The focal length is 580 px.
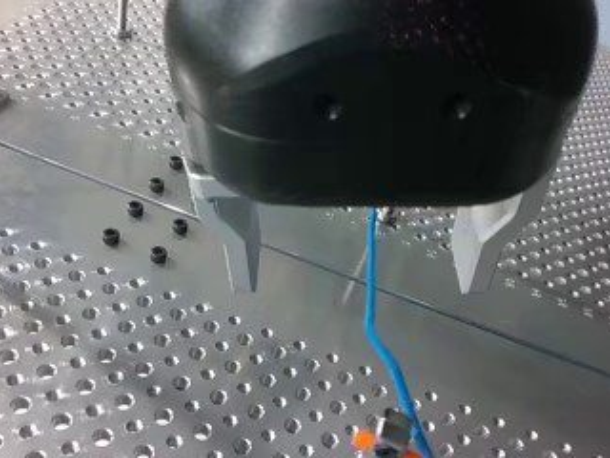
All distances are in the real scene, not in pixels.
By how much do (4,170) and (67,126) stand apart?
0.213ft

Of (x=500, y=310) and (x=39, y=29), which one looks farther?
(x=39, y=29)

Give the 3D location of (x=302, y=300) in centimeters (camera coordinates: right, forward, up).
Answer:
(-0.2, 35.6, -4.4)

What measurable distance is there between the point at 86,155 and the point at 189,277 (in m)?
0.129

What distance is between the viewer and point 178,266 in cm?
35.1

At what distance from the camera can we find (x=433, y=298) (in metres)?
0.388

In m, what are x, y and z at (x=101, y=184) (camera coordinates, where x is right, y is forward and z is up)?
(-0.135, 0.389, 0.030)

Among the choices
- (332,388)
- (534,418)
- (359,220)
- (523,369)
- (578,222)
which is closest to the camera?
(332,388)

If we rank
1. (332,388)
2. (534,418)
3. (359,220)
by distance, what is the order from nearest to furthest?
(332,388)
(534,418)
(359,220)

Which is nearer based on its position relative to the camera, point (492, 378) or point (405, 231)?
point (492, 378)

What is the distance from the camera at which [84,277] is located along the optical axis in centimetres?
32.7

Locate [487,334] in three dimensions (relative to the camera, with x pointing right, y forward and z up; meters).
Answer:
(0.118, 0.375, -0.069)

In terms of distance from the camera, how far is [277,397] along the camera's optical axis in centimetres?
30.0

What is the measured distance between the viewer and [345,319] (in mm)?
353

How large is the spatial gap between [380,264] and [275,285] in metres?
0.082

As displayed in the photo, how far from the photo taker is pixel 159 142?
43.9 cm

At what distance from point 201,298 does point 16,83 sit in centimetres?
24.5

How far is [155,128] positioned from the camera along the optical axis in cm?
45.1

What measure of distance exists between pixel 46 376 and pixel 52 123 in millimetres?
213

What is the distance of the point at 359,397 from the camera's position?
0.315 meters

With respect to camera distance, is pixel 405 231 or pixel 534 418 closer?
pixel 534 418

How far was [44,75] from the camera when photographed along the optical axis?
0.465 meters

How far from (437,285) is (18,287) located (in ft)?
0.853
